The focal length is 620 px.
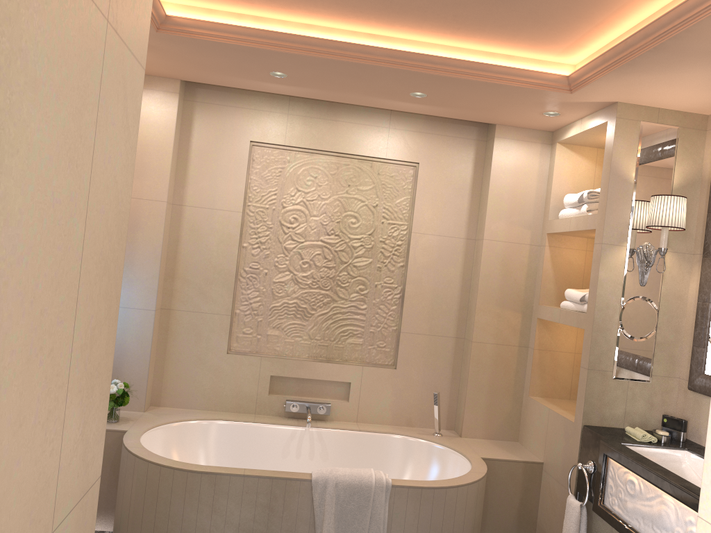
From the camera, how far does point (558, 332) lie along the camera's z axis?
3.81m

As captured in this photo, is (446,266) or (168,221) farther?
(446,266)

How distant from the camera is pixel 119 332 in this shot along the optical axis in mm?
3585

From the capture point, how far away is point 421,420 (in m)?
3.95

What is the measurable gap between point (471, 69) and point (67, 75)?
2609 mm

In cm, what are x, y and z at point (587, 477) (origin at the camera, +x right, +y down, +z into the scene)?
(109, 99, 290)

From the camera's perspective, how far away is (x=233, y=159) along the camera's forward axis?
12.4ft

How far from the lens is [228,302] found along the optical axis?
380 cm

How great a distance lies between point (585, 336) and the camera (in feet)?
10.4

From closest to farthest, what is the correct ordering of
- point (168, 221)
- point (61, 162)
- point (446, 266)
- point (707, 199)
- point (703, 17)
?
point (61, 162)
point (703, 17)
point (707, 199)
point (168, 221)
point (446, 266)

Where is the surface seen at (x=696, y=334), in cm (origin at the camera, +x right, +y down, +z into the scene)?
(167, 33, 301)

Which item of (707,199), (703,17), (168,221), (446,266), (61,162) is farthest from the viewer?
(446,266)

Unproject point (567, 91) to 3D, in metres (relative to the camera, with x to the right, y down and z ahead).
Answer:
(1.06, -0.87, 3.06)

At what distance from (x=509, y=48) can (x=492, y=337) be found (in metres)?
1.74

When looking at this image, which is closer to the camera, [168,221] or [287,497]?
[287,497]

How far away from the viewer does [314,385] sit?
3909 millimetres

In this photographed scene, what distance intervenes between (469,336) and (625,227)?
3.89 feet

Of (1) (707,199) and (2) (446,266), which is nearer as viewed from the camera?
(1) (707,199)

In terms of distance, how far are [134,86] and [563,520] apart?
3.11 meters

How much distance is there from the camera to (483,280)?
3.83 meters

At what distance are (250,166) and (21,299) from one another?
332cm

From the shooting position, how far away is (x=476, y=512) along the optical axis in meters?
3.09

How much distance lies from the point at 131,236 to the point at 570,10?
8.47ft
